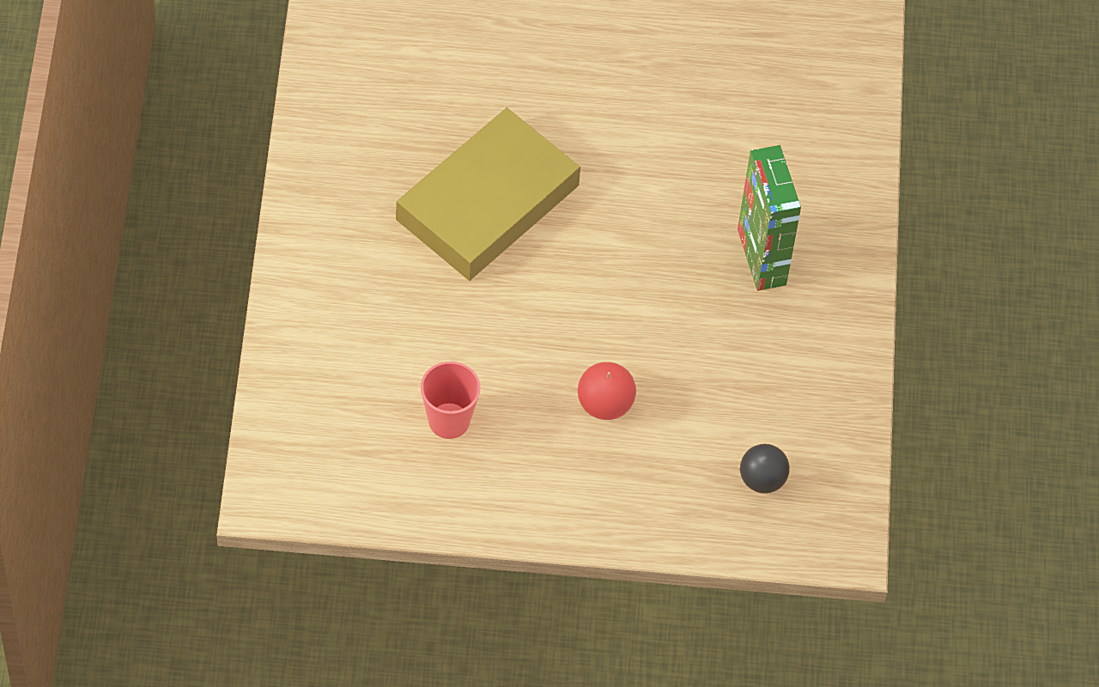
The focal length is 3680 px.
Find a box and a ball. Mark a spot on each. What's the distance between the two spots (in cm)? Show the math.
Box: at (488, 193), depth ≈ 434.8 cm
Ball: at (764, 468), depth ≈ 416.4 cm
Gap in the image plane ≈ 44.8 cm
Depth gap = 434.8 − 416.4 = 18.4 cm
Total distance = √(gap in the image plane² + depth gap²) = √(44.8² + 18.4²) = 48.4 cm
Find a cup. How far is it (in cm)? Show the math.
Pixel: (450, 398)
Opposite edges: (450, 361), (450, 438)
Apparent size = 438 − 361 = 77 px
Physical size ≈ 8.8 cm
Distance from the camera = focal length × physical size ÷ apparent size = 3680 × 8.8 ÷ 77 = 420.6 cm
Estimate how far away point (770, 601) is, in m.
4.857
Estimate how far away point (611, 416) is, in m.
4.217
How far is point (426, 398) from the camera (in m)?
4.196
